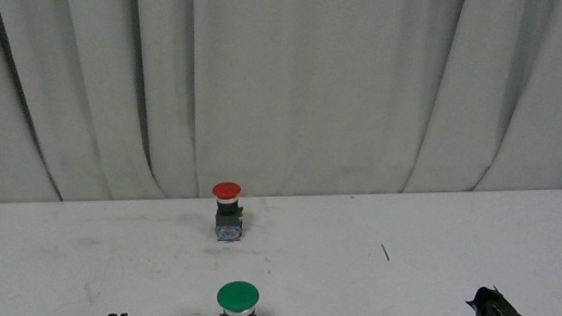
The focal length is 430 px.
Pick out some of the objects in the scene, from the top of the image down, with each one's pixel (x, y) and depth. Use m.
1. red push button: [221, 190]; 0.568 m
2. green push button: [235, 296]; 0.386 m

